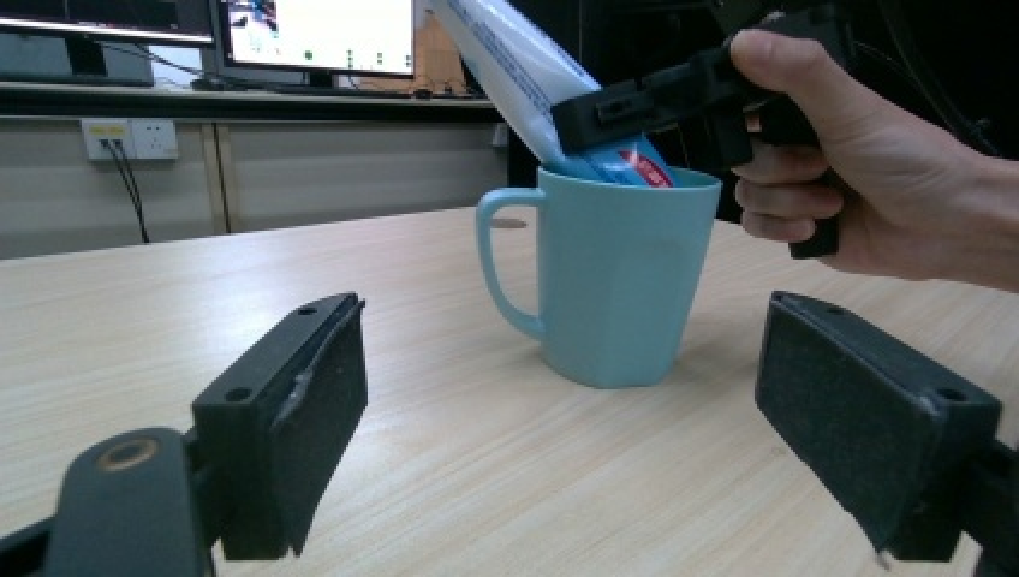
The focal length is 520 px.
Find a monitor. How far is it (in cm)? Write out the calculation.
Position in the image: (323, 39)
Endpoints: (222, 43), (412, 43)
Size in the image = 412 - 222 = 190 px
Physical size ≈ 57.5 cm
Depth = focal length × physical size / size in the image = 520 × 57.5 / 190 = 157.4 cm
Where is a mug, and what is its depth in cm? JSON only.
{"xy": [623, 234], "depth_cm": 22.5}
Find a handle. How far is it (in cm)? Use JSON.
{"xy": [503, 198], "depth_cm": 24.8}
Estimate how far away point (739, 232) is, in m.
0.58
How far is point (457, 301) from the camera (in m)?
0.35
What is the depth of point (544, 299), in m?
0.26
